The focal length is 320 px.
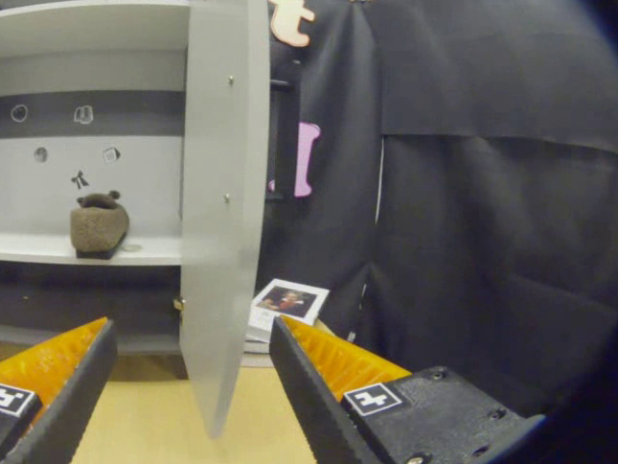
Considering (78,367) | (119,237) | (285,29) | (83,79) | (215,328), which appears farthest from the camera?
(285,29)

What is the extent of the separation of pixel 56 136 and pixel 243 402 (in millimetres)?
774

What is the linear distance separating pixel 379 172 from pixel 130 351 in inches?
43.63

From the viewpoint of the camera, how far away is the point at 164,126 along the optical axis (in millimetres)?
609

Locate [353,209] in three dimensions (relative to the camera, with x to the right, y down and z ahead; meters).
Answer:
(0.178, -0.095, 1.206)

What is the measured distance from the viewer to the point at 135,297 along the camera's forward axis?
59.3 centimetres

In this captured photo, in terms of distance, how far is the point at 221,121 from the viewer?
0.229 m

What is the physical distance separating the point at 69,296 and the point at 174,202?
36.1 centimetres

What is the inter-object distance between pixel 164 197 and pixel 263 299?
0.391 metres

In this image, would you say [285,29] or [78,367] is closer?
[78,367]

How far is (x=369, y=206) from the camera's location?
48.94 inches

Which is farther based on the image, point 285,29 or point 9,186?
point 285,29

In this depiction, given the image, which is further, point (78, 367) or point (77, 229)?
point (77, 229)

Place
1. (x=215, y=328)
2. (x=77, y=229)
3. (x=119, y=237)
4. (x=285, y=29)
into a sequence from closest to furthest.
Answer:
(x=215, y=328), (x=77, y=229), (x=119, y=237), (x=285, y=29)

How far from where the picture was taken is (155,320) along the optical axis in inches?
20.93

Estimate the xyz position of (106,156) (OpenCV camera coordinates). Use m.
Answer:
(-0.447, -0.194, 0.561)

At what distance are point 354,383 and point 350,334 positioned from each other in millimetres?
1415

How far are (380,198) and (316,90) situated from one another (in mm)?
536

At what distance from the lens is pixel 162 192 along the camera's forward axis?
65.3 centimetres

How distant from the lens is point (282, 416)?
0.489 m

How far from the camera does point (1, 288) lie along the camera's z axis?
0.423 m

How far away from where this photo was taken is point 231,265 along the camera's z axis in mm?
224

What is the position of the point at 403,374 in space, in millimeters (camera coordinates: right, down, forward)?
(41, 59, 101)
